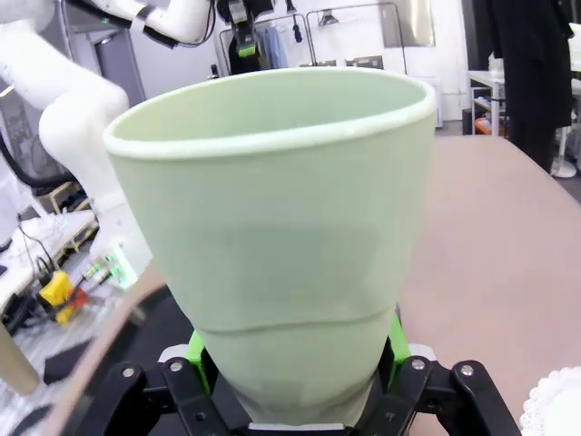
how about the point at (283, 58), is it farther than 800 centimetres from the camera No.
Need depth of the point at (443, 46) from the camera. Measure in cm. About 313.5 centimetres.
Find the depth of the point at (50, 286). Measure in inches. That's 21.1 inches.
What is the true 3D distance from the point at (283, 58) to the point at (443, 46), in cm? My estimate is 184.8 centimetres.
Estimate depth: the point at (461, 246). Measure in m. I'd estimate 0.319 metres.
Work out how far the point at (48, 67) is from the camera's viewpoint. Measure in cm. Around 41.6 centimetres.
